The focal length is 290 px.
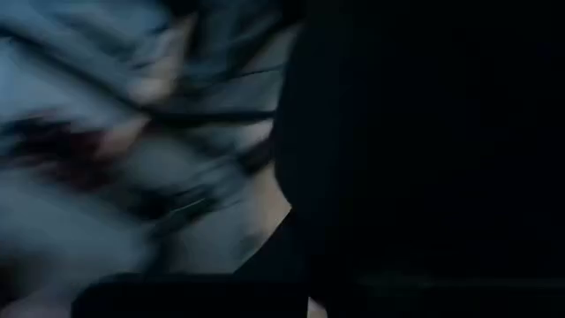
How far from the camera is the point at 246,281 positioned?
0.034 m

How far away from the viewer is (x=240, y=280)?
34 millimetres
